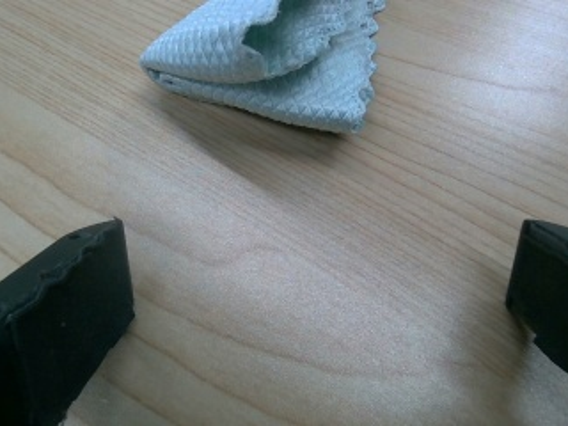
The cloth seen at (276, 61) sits 3.5 in from the camera.
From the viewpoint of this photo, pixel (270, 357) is 3.4 in away.
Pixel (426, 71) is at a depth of 5.0 in.
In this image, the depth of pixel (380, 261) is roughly 3.8 in.
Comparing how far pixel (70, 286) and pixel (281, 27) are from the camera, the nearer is pixel (70, 286).
